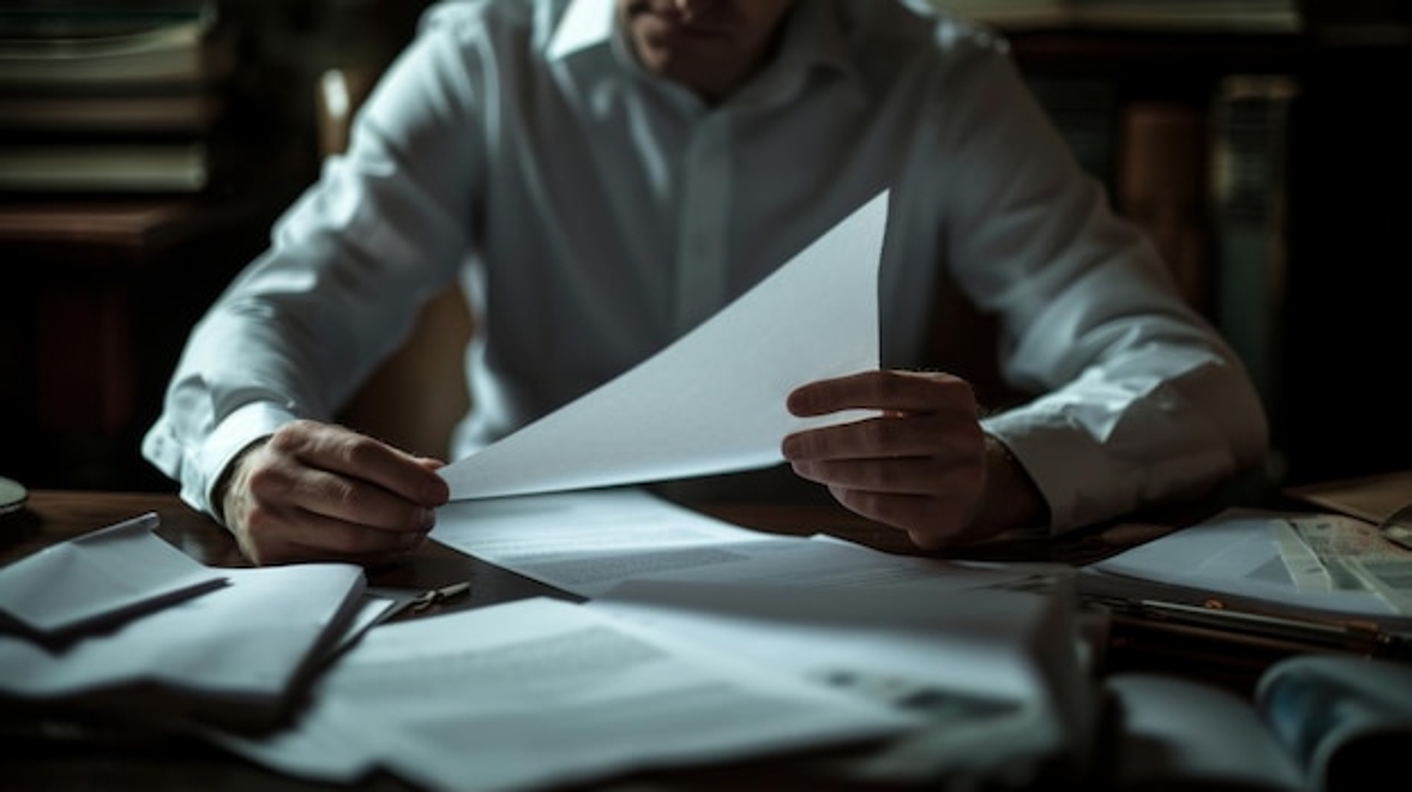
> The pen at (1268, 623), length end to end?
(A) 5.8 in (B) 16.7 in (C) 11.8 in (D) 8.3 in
(A)
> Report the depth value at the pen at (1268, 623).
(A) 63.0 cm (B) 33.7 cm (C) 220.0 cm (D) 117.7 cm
(D)
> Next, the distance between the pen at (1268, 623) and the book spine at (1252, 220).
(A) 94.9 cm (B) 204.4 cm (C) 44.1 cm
(A)
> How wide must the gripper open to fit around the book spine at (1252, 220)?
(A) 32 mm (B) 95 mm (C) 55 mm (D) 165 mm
(C)
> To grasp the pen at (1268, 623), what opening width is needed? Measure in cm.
1.0 cm
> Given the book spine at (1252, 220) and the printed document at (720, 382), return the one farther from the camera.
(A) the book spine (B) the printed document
(A)
